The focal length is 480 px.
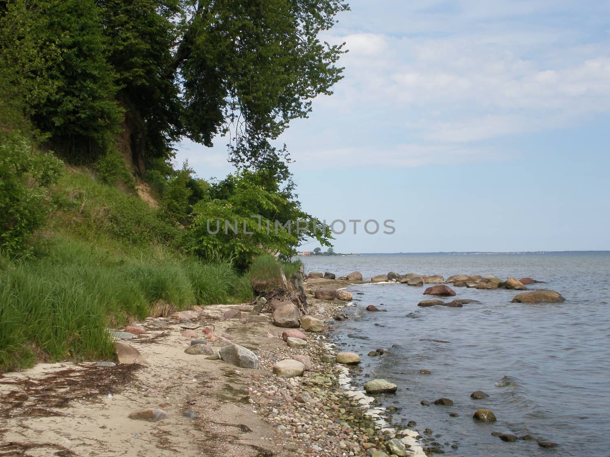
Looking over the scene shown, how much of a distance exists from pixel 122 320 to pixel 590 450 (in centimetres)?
733

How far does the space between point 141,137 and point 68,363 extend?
19.9 m

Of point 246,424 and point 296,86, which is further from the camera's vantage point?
point 296,86

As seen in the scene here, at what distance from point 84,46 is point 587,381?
700 inches

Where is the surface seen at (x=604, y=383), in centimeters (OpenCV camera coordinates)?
(547, 283, 895)

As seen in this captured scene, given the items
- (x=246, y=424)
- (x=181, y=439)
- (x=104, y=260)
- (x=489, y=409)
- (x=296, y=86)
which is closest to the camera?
(x=181, y=439)

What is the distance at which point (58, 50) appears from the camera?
13.9 m

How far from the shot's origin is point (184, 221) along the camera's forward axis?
2014cm

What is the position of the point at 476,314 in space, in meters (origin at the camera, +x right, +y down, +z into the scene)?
(6.65, 3.33, 18.95)

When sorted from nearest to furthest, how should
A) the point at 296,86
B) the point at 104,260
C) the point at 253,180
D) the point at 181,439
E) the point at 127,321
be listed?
1. the point at 181,439
2. the point at 127,321
3. the point at 104,260
4. the point at 253,180
5. the point at 296,86

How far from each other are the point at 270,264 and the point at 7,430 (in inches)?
457

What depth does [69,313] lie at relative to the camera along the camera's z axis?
633 centimetres

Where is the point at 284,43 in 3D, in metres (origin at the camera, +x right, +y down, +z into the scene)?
(-0.94, -8.35, 21.71)

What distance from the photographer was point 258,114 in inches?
875

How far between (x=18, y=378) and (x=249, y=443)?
8.39ft

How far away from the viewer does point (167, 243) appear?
16.7m

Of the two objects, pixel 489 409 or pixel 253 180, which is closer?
pixel 489 409

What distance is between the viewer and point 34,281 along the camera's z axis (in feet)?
22.0

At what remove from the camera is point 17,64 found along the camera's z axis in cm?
1200

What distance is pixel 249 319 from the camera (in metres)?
12.1

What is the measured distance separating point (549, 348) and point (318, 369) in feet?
21.9

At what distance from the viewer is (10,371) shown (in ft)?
17.2

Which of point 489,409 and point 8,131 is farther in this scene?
point 8,131
